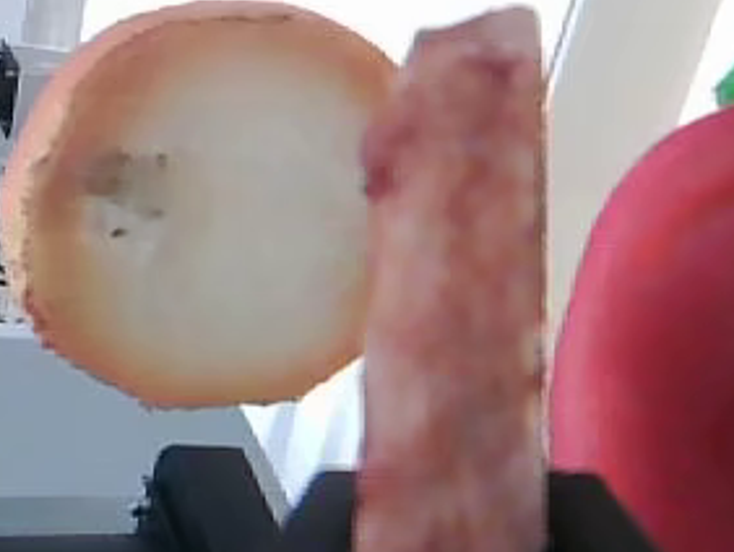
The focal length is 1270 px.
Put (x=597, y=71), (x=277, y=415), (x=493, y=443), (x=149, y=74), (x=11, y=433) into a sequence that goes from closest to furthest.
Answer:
(x=493, y=443) < (x=597, y=71) < (x=149, y=74) < (x=277, y=415) < (x=11, y=433)

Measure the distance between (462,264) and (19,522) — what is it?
0.92 meters

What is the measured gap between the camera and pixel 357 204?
0.29 metres

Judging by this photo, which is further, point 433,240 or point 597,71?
point 597,71

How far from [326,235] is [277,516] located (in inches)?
6.72

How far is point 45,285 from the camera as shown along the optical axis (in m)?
0.27

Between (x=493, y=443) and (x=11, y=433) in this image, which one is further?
(x=11, y=433)

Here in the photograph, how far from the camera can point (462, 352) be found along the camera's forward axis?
0.09 metres

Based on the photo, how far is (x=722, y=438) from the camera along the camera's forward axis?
16.4cm

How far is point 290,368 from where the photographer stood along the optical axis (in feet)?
0.97

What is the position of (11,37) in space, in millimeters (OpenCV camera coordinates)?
(-820, -552, 3037)

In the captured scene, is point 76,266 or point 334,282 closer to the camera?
point 76,266

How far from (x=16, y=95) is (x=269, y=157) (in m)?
0.98

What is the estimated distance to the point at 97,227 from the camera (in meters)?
0.27

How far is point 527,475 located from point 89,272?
0.19 metres

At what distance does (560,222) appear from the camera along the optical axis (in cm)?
23.6

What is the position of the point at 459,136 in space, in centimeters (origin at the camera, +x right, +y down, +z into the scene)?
(0.7, -1.0, 9.5)

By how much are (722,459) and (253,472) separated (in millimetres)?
306

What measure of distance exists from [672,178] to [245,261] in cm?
12.6

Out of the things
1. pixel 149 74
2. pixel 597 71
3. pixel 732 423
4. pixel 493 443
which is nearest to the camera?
pixel 493 443

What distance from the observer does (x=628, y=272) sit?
0.18m

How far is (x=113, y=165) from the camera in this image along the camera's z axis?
263mm

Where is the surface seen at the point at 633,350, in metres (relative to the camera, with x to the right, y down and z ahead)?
(0.038, 0.011, 0.178)
